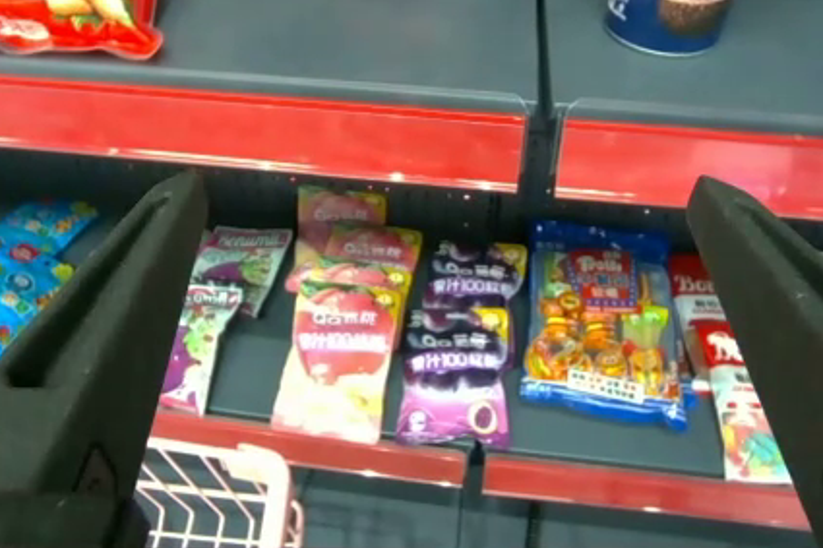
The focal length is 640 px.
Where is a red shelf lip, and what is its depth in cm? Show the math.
Position in the image: (175, 124)
Endpoints: (151, 159), (156, 87)
Span in pixels = √((156 - 151)² + (159 - 87)²) = 72 px
True span ≈ 4.0 cm
Distance from the camera = focal length · true span / span in pixels = 640 · 4.0 / 72 = 35.6 cm
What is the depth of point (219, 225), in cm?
82.9
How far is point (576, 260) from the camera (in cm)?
73.2
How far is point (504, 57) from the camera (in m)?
0.365
